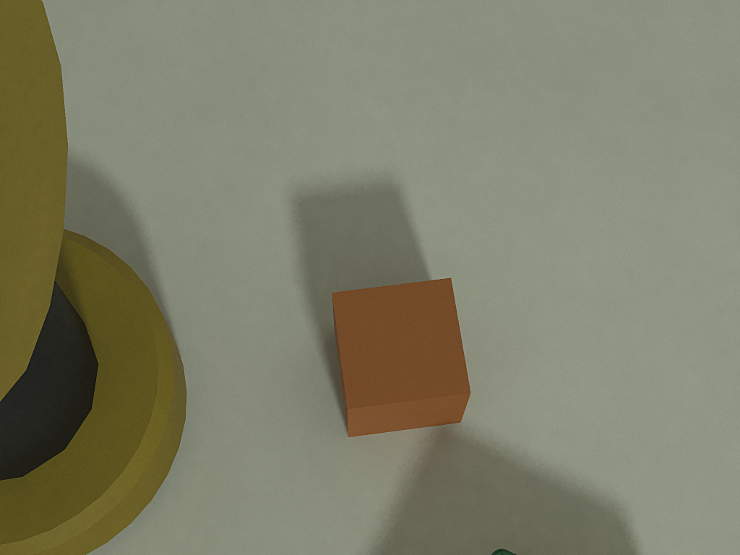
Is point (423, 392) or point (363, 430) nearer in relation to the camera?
point (423, 392)

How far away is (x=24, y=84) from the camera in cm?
21.5

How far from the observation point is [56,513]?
1.065 feet

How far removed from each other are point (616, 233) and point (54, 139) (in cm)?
21.6

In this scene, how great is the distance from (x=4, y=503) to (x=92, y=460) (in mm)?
26

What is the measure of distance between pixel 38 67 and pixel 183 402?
0.523 ft

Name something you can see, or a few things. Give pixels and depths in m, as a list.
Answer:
- block (400,357): 0.341 m

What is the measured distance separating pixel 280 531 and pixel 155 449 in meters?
0.050

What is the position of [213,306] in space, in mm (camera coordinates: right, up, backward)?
(-52, -9, -384)

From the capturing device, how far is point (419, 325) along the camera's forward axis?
13.54 inches

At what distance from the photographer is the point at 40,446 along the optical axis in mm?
317

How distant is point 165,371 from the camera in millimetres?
341

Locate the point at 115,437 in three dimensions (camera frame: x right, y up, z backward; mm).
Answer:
(-73, -46, -332)

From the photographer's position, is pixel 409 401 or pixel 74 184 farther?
pixel 74 184

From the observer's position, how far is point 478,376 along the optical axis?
376 millimetres

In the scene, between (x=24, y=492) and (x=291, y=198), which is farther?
(x=291, y=198)

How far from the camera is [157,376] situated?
0.339m

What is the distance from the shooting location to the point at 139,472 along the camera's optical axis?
0.332 metres
